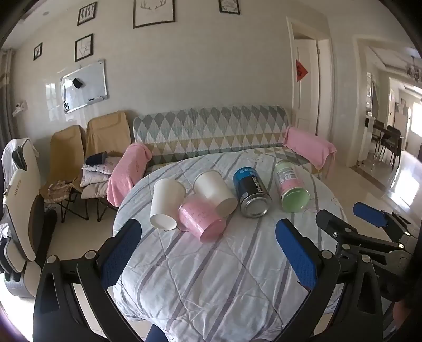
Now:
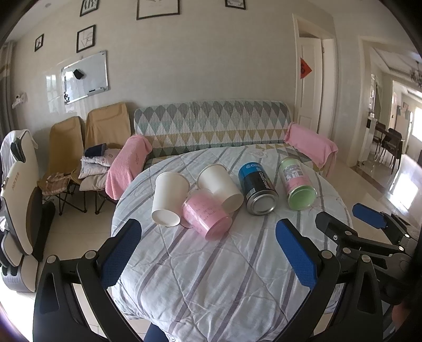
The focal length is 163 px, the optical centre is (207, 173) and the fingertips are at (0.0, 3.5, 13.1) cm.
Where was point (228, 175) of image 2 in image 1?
[223, 180]
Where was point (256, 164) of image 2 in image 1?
[249, 169]
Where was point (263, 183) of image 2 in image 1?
[255, 187]
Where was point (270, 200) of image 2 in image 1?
[263, 202]
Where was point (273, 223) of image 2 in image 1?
[266, 225]
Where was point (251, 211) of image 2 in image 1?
[245, 214]
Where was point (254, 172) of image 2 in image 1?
[248, 177]
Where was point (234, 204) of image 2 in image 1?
[228, 207]
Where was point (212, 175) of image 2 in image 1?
[207, 180]
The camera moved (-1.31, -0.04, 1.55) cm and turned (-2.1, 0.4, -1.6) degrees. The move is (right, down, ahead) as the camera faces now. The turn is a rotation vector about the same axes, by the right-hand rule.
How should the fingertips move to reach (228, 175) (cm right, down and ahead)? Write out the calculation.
In image 1: (223, 180)
Lens distortion: small
With the camera's turn undone = (223, 180) rotated by (2.1, -0.4, 1.6) degrees = (222, 174)
Disparity in x = 222 - 228 = -6 px, too small to triangulate
Depth by eye ~ 32.4 cm
Right of the camera = (x - centre x) * depth / focal length = (228 - 207) * 32.4 / 163 = 4.2 cm
Down from the camera = (y - centre y) * depth / focal length = (175 - 173) * 32.4 / 163 = 0.4 cm
Offset = (right, down, depth) - fingertips = (4.2, 0.4, 32.4) - (0.0, 3.5, 13.1) = (4.2, -3.1, 19.3) cm
Between the fingers? no
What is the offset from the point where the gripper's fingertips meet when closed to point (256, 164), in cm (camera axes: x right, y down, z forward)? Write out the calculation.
In image 1: (249, 169)
Lens distortion: small
With the camera's turn undone = (249, 169) rotated by (2.1, -0.4, 1.6) degrees = (248, 164)
Disparity in x = 248 - 256 = -8 px, too small to triangulate
Depth by eye ~ 34.9 cm
Right of the camera ~ 10.8 cm
Down from the camera ~ -1.9 cm
Offset = (right, down, depth) - fingertips = (10.8, -1.9, 34.9) - (0.0, 3.5, 13.1) = (10.8, -5.4, 21.8) cm
Between the fingers? no
